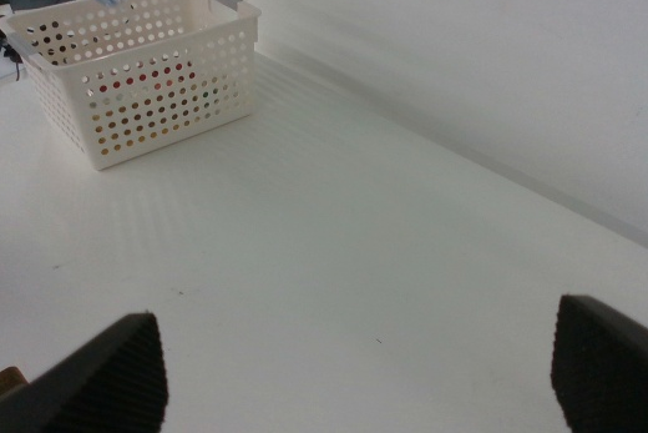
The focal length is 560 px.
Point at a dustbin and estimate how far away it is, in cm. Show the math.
Pixel: (177, 53)
Endpoints: (38, 95), (254, 48)
Size in pixels = √((254 - 38)² + (95 - 48)²) = 221 px
Actual size ≈ 26.4 cm
Distance from the camera = focal length · actual size / size in pixels = 560 · 26.4 / 221 = 66.9 cm
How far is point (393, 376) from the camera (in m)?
0.462
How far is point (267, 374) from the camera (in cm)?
45.8
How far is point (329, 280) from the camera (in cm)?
53.8
